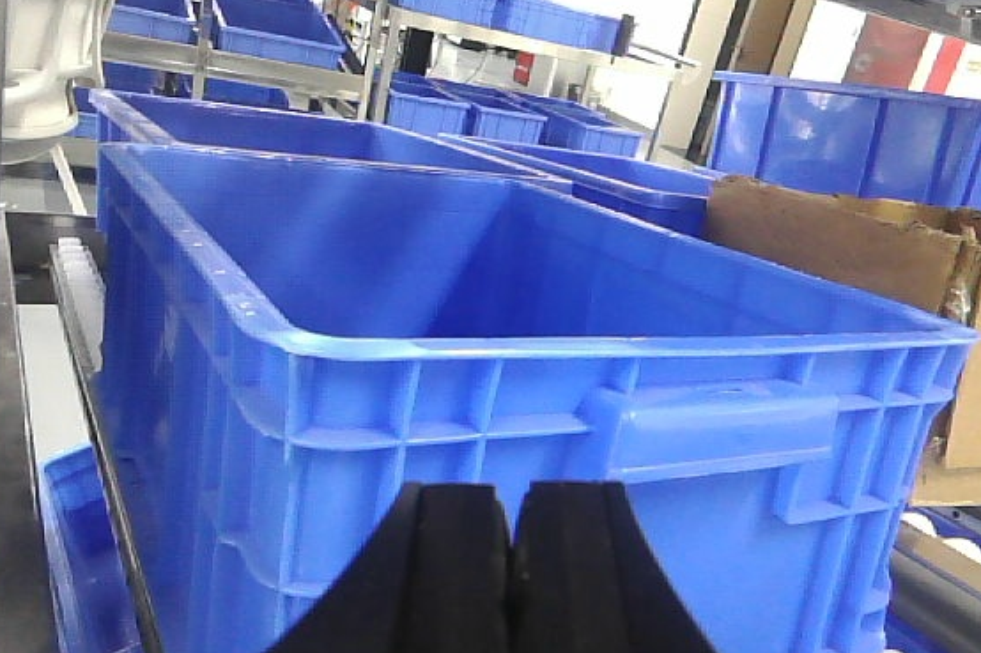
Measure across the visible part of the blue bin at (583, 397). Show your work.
Physical span ≈ 42.9 cm
Opposite edges: (105, 403), (951, 393)
Span in the image = √((951 - 105)² + (403 - 393)²) = 846 px
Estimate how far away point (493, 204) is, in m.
0.708
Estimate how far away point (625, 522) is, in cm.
10.2
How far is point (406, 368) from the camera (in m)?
0.244
